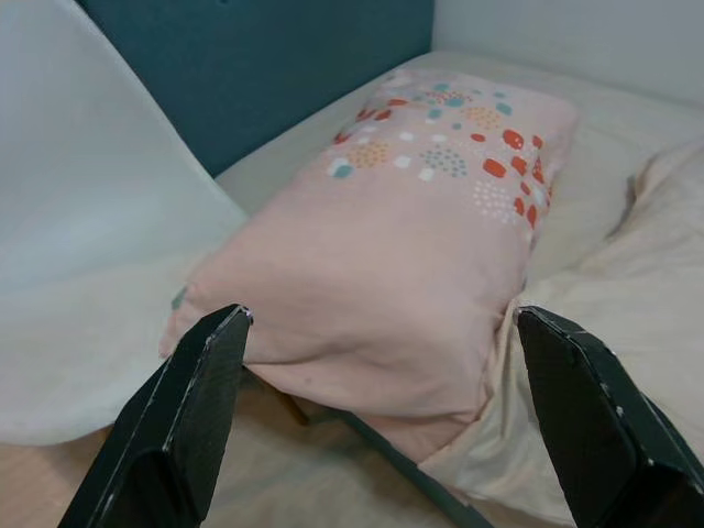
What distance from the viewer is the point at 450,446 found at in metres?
0.455

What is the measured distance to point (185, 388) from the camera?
0.077 m

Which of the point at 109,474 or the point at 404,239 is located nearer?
the point at 109,474

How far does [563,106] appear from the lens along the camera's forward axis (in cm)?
77.5

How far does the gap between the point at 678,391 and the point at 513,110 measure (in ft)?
1.491

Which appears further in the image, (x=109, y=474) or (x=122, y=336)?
(x=122, y=336)

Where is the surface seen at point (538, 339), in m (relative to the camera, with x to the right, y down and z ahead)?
(0.041, 0.018, 0.102)

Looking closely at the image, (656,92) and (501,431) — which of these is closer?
(501,431)

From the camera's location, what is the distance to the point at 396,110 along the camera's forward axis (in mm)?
673

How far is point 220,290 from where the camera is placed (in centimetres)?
53.6

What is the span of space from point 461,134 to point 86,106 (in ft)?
1.948

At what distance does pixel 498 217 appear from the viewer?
0.535 meters

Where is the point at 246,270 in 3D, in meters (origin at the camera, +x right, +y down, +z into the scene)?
(-0.127, 0.012, 0.527)

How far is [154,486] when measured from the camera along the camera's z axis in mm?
68

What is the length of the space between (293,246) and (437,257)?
16.3 centimetres

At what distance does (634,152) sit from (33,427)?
1051mm

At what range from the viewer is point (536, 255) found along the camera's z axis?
0.656 metres

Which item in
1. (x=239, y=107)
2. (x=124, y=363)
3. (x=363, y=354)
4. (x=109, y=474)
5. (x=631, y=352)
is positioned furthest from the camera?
(x=239, y=107)

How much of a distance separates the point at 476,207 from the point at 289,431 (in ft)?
2.175

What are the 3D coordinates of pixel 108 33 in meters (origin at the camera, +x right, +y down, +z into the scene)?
(-0.393, -0.359, 0.718)

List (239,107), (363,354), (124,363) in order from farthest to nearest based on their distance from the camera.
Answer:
(239,107), (124,363), (363,354)

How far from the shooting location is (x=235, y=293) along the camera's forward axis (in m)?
0.530

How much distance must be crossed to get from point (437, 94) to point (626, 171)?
380mm
